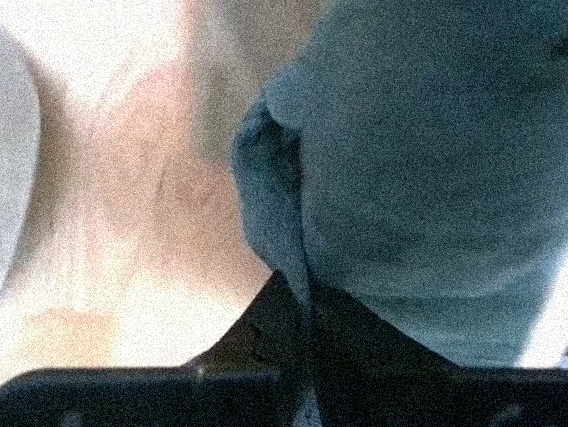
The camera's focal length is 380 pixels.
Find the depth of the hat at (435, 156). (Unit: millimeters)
112
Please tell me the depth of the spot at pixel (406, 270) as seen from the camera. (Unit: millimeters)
113
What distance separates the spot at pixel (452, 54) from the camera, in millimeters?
106
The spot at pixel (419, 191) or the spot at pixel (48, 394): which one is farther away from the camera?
spot at pixel (419, 191)
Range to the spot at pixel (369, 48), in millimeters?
103
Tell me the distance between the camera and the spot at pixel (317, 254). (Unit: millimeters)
105
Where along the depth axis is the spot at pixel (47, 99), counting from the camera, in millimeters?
164
